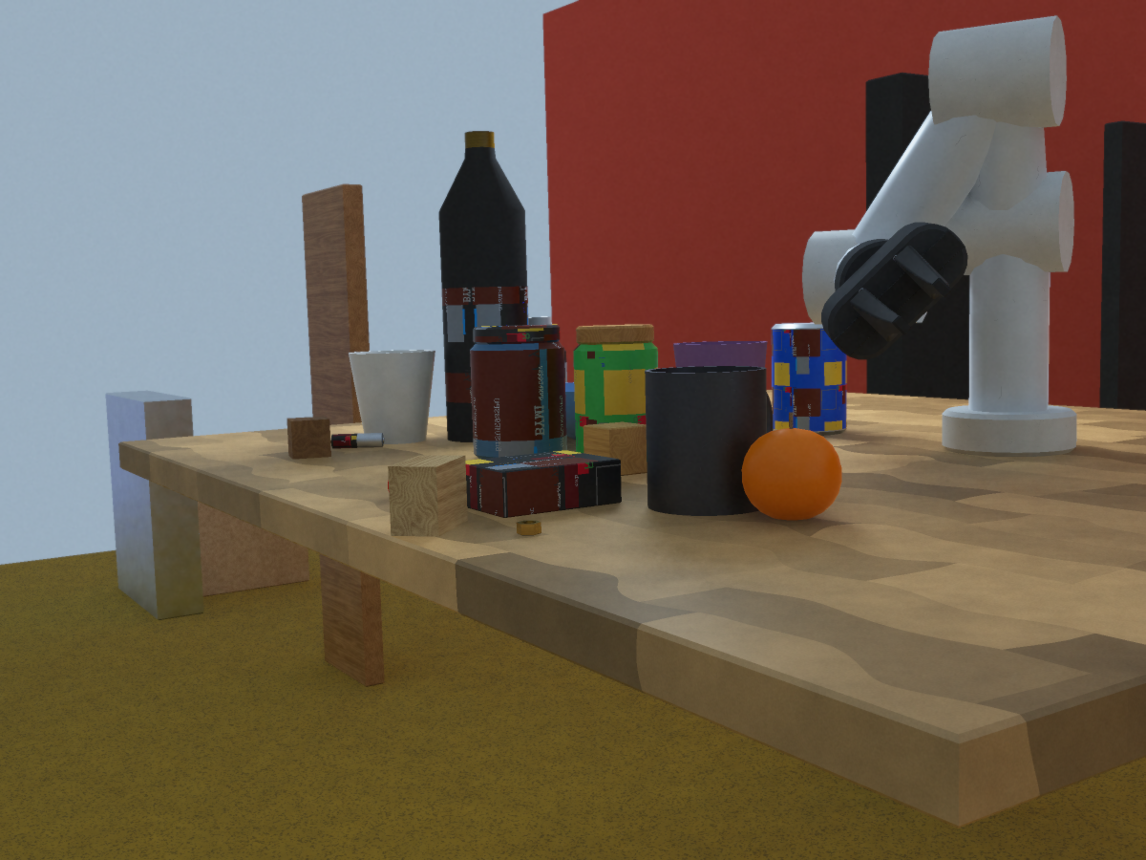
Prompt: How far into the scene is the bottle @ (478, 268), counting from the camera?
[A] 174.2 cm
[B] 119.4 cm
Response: [B]

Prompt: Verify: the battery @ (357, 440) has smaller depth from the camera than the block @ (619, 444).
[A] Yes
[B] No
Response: [B]

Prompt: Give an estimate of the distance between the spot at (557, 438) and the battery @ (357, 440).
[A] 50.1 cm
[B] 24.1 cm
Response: [B]

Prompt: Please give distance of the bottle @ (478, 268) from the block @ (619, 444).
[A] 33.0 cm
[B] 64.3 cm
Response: [A]

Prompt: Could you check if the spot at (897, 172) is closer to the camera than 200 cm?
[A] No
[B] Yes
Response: [B]

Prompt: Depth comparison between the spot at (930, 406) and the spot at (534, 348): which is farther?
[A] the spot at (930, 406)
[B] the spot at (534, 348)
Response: [A]

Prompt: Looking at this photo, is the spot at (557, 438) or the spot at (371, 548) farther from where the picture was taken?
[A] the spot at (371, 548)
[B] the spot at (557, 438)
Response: [B]

